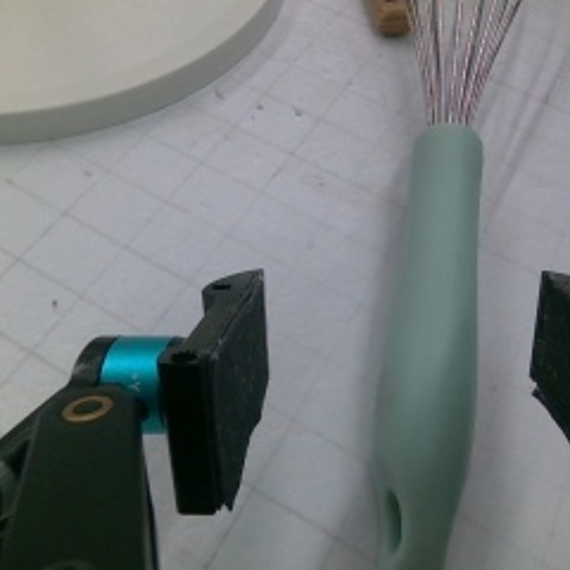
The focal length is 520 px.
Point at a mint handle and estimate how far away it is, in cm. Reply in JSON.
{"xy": [431, 345], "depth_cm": 12.6}
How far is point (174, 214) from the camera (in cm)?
16.3
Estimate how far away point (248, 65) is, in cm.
19.9
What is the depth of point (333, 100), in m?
0.194
